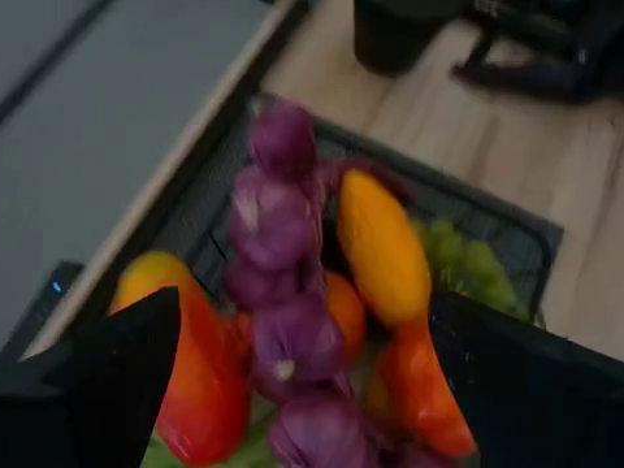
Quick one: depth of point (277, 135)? 242 mm
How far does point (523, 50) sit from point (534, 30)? 27 mm
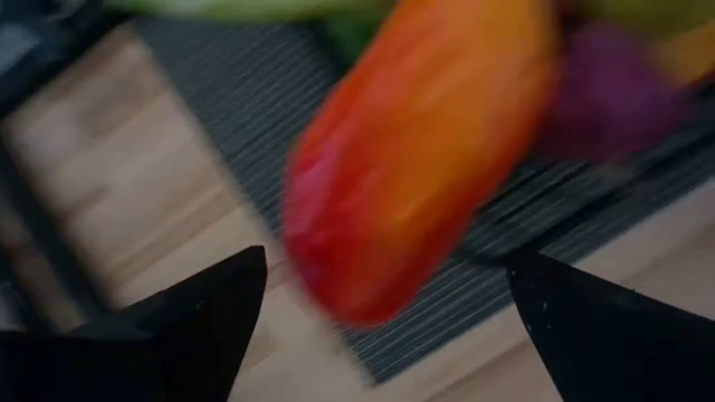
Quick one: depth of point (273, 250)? 287 mm
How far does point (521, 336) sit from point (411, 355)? 82 mm
